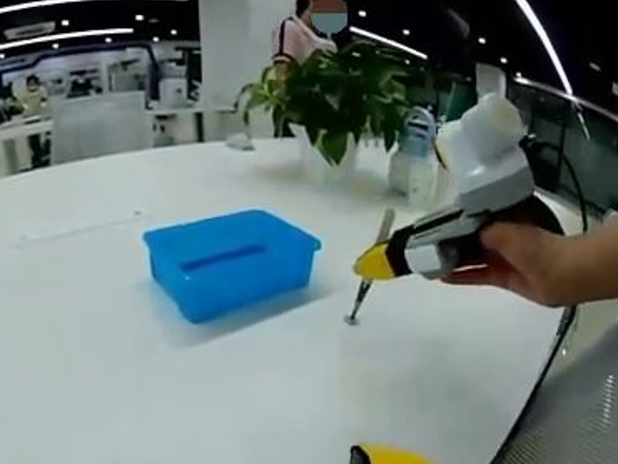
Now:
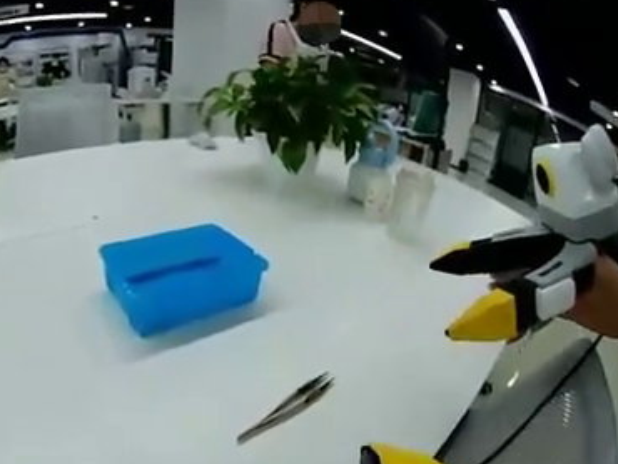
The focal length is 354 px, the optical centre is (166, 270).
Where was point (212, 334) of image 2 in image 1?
[268, 319]
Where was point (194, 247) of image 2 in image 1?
[242, 233]
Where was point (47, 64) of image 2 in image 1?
[76, 81]
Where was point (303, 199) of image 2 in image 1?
[346, 193]
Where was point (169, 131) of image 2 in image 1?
[203, 138]
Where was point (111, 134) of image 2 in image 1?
[146, 141]
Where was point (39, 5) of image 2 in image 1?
[65, 23]
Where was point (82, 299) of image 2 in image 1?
[126, 289]
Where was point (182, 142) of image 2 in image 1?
[219, 144]
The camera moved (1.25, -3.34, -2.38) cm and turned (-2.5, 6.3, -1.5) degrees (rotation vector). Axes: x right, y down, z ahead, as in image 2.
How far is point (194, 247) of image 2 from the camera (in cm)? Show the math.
In image 1: (242, 233)
Lens distortion: small
With the camera's turn undone = (242, 233) rotated by (2.5, -6.3, 1.5) degrees = (203, 220)
Parallax in y = 220 - 247 = -27 px
Pixels from centre = 220 - 270 = -50 px
Depth = (focal length * move down - pixels from centre * move ahead) / parallax = (354 * (-3.34) - (-50) * (-2.38)) / (-27) = (-1182.36 - 119) / (-27) = -1301.36 / (-27) = 48.2 cm
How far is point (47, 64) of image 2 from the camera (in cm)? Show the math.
In image 1: (76, 81)
Lens distortion: too large to triangulate
Depth by eye: about 442.3 cm
